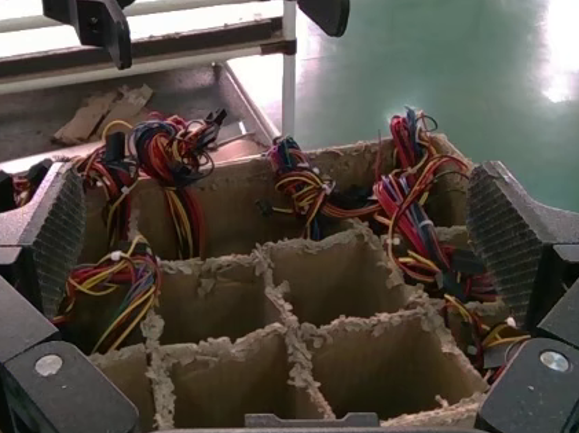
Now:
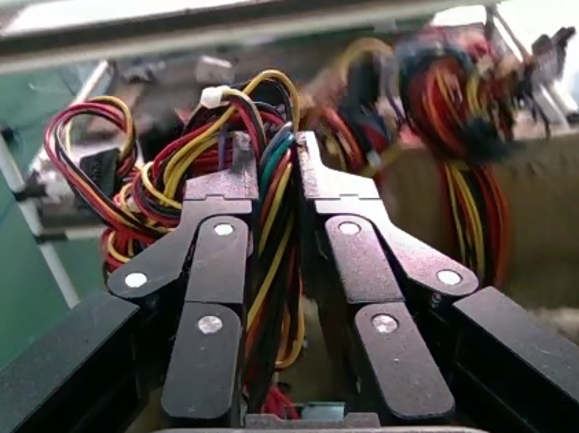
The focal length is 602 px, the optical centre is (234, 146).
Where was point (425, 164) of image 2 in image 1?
[155, 190]
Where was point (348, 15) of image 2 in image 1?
[100, 70]
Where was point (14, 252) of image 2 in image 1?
out of view
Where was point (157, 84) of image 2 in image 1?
out of view
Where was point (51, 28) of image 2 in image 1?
out of view
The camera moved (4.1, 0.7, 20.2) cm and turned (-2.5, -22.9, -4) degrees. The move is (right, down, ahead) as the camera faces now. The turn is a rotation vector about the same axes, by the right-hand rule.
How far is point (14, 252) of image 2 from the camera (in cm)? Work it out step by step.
Match in image 1: out of view, so can't triangulate
Estimated depth ≈ 202.9 cm
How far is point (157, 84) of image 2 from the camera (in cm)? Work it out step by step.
Match in image 1: out of view, so can't triangulate
Estimated depth ≈ 167.5 cm
